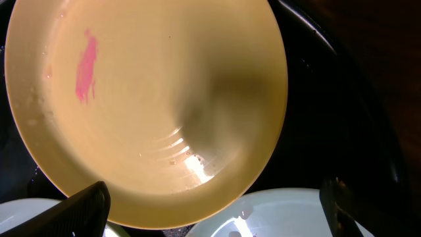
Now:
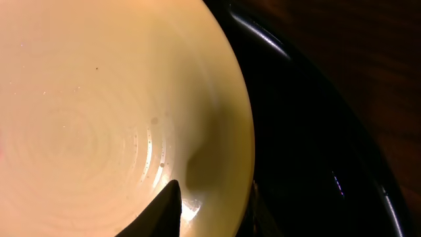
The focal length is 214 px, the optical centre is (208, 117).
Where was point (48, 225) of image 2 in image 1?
[120, 156]
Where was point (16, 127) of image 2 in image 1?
[102, 80]
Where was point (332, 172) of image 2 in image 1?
[346, 125]
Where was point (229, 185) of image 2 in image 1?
[263, 123]
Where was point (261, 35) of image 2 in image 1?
[295, 11]
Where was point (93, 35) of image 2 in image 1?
[163, 11]
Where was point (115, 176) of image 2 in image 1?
[173, 120]
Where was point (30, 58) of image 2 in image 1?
[115, 28]
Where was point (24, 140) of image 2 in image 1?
[107, 90]
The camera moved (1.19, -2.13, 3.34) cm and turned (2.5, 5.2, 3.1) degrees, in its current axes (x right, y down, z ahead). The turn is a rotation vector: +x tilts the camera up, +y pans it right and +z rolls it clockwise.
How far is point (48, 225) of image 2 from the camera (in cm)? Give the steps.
In image 1: (120, 156)
Lens distortion: small
With the camera's turn undone = (120, 156) rotated by (-2.5, -5.2, -3.1) degrees = (98, 173)
Parallax in y = 173 − 225 = -52 px
Pixels from centre = 173 − 117 = 56 px
Depth = (focal length × move down − pixels from centre × move ahead) / parallax = (214 × (-2.13) − 56 × 3.34) / (-52) = (-455.82 − 187.04) / (-52) = -642.86 / (-52) = 12.4 cm
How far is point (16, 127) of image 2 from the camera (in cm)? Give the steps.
In image 1: (102, 80)
Lens distortion: small
With the camera's turn undone = (102, 80) rotated by (-2.5, -5.2, -3.1) degrees = (76, 94)
Parallax in x = 76 − 16 = 60 px
Pixels from centre = 76 − 208 = -132 px
Depth = (focal length × move right − pixels from centre × move ahead) / parallax = (214 × 1.19 − (-132) × 3.34) / 60 = (254.66 − (-440.88)) / 60 = 695.54 / 60 = 11.6 cm
